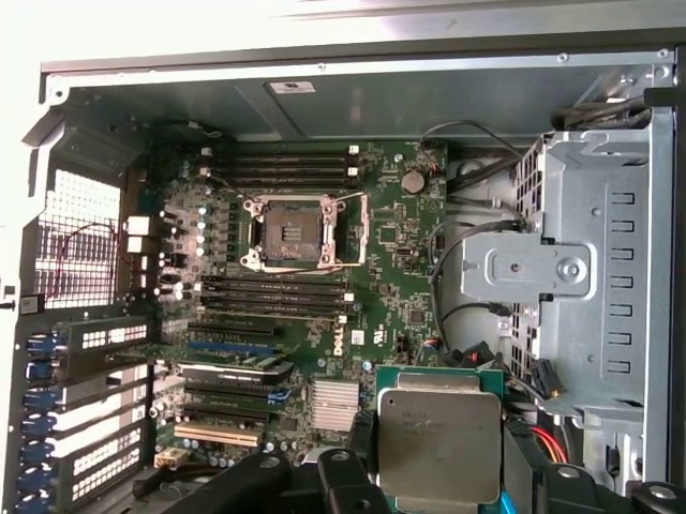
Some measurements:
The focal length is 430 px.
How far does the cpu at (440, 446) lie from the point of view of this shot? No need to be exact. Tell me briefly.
About 148 millimeters.

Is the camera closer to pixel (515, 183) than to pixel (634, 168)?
no

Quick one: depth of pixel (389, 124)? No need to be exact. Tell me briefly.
Looks like 360 millimeters.

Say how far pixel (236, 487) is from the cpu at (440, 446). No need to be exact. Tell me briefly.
Roughly 79 millimeters in a straight line.

